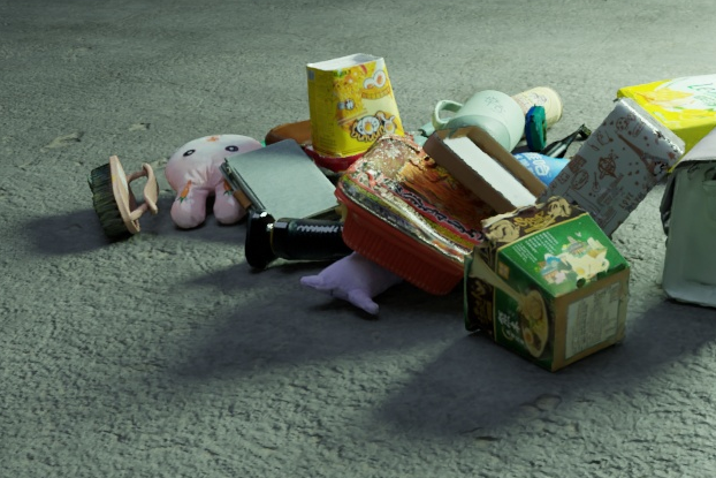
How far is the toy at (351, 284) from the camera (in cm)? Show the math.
Edge pixels: (301, 278), (378, 311)
Real size across the line of sight ≈ 8.1 cm
Size in pixels = √((378 − 301)² + (311 − 278)²) = 84 px
Focal length ≈ 1060 px
Depth = focal length × real size / size in pixels = 1060 × 8.1 / 84 = 102.2 cm
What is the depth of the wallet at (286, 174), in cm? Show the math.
Edge pixels: (228, 183), (333, 183)
Real size across the line of sight ≈ 12.1 cm
Size in pixels = 333 − 228 = 105 px
Depth = focal length × real size / size in pixels = 1060 × 12.1 / 105 = 122.2 cm
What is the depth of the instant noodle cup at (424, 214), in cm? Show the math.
Edge pixels: (343, 174), (461, 280)
Real size across the line of sight ≈ 15.4 cm
Size in pixels = √((461 − 343)² + (280 − 174)²) = 159 px
Depth = focal length × real size / size in pixels = 1060 × 15.4 / 159 = 102.7 cm
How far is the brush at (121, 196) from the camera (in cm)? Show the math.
Edge pixels: (116, 155), (116, 240)
Real size across the line of sight ≈ 9.9 cm
Size in pixels = 240 − 155 = 85 px
Depth = focal length × real size / size in pixels = 1060 × 9.9 / 85 = 123.5 cm
